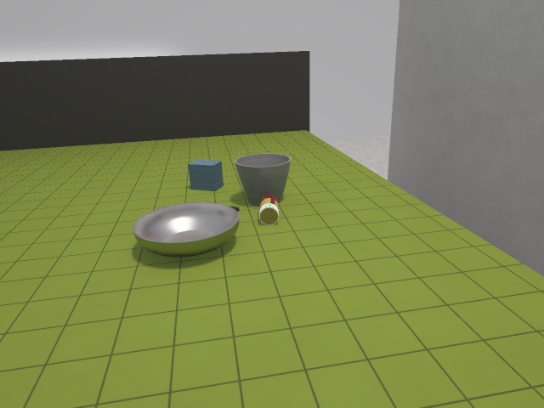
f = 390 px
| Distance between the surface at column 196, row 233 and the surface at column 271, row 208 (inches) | 3.9 |
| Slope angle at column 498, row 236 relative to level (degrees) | 90 |
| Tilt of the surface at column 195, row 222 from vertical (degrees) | 55 |
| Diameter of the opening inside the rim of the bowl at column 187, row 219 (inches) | 4.6 |
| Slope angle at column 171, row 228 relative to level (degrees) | 32 |
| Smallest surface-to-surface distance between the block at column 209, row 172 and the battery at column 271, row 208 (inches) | 5.1 |
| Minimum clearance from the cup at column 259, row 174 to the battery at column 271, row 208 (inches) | 0.6 |
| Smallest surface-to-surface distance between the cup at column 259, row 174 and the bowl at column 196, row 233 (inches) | 2.9 |
